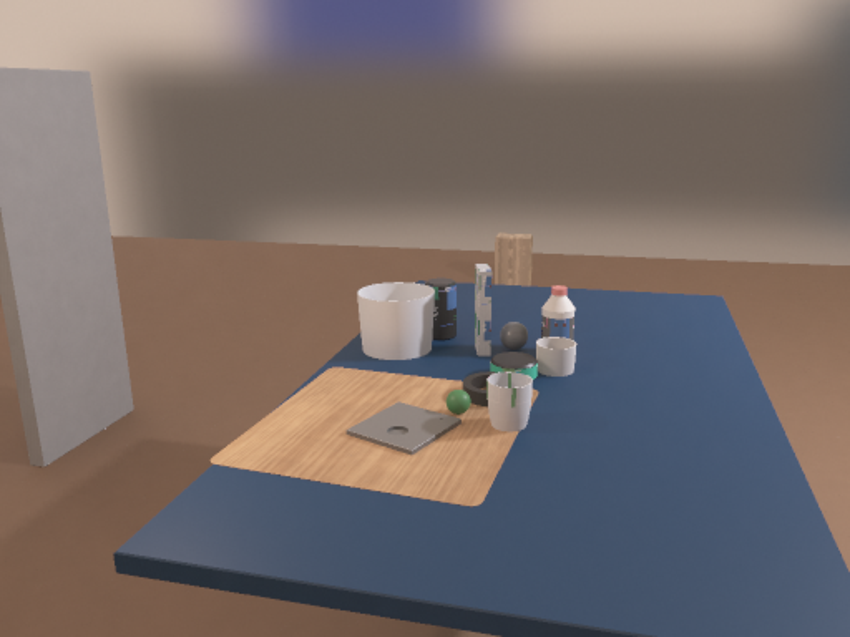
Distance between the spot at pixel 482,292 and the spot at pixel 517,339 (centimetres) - 12.4 centimeters
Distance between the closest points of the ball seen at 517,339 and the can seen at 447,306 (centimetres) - 10.9 centimeters
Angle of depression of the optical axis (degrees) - 17°
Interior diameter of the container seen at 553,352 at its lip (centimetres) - 7.0 centimeters
